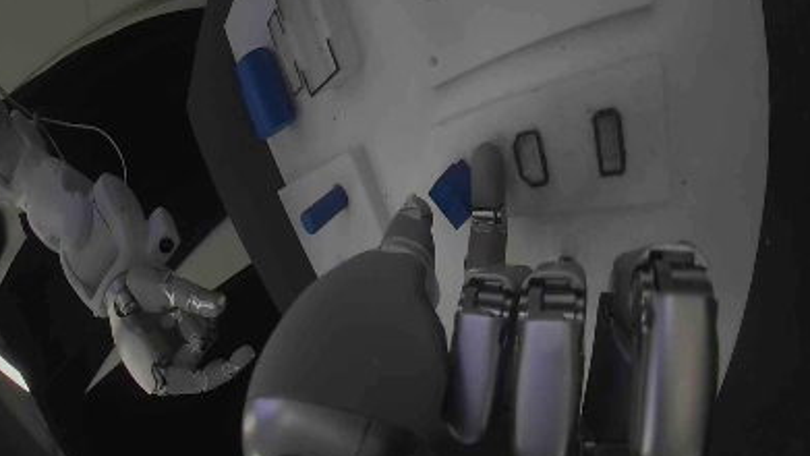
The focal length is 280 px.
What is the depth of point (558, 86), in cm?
10.8
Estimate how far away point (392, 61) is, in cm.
15.5
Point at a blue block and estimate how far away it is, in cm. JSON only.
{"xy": [264, 90], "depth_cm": 19.9}
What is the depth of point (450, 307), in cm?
23.2
